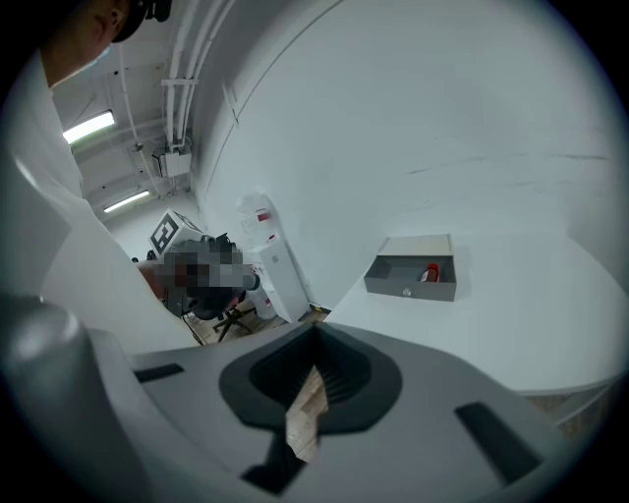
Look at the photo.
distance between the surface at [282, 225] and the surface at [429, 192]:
100 centimeters
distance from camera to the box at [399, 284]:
32 centimeters
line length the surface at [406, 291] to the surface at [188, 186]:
504 centimeters
